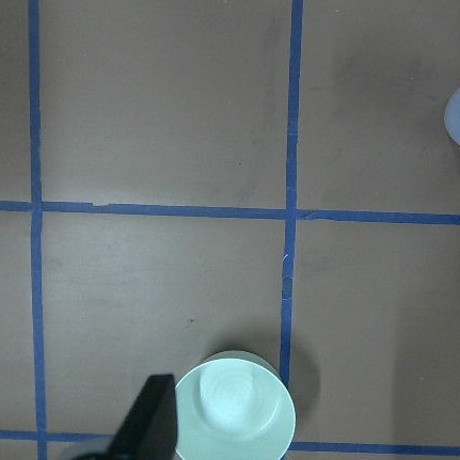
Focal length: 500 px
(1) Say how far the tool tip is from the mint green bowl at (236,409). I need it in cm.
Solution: 37.6 centimeters
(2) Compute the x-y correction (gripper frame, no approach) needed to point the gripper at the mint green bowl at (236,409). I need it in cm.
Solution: left by 6.4 centimeters and down by 18.5 centimeters
